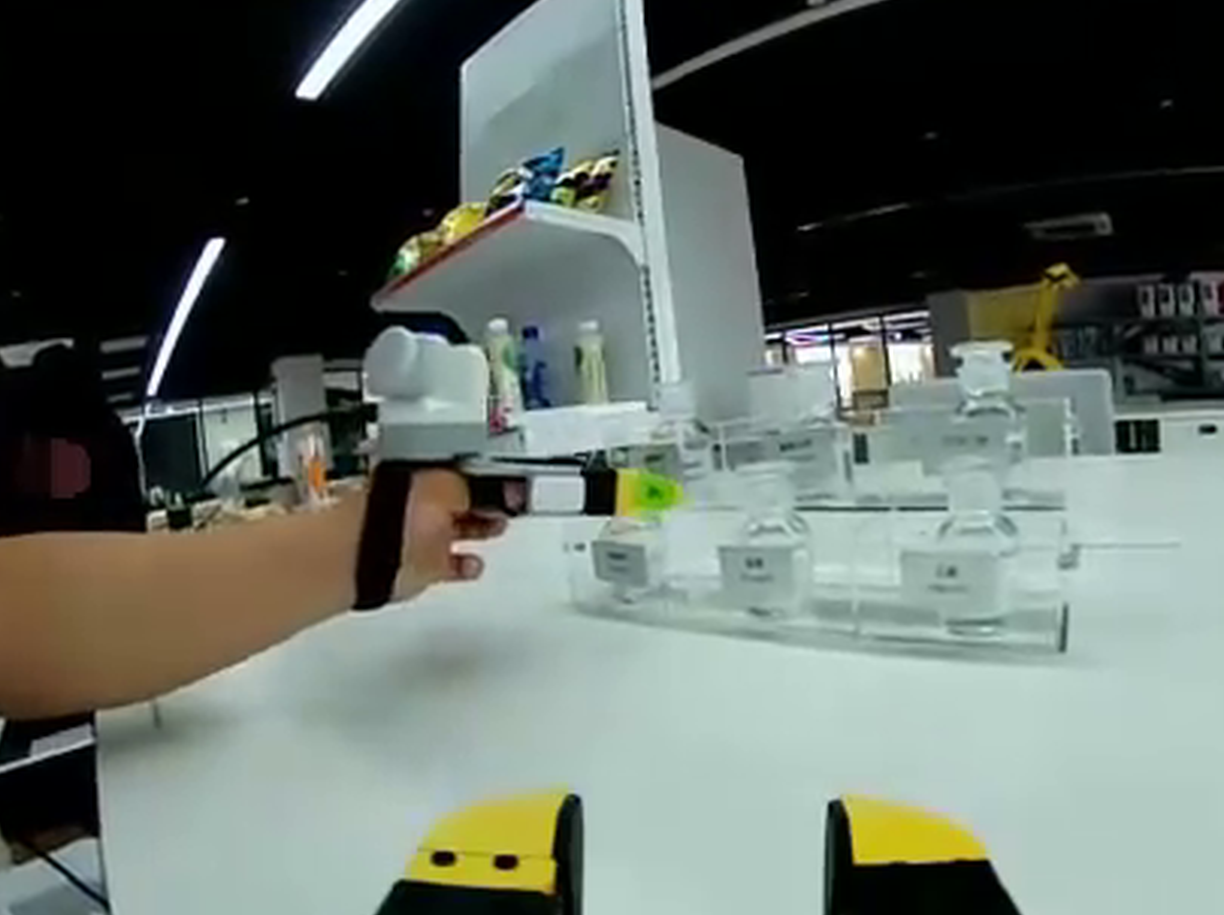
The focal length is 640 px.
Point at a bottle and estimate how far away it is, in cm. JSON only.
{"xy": [766, 566], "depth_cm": 36.4}
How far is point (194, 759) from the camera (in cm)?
22.0
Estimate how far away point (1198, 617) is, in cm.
27.0
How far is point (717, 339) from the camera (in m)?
3.41
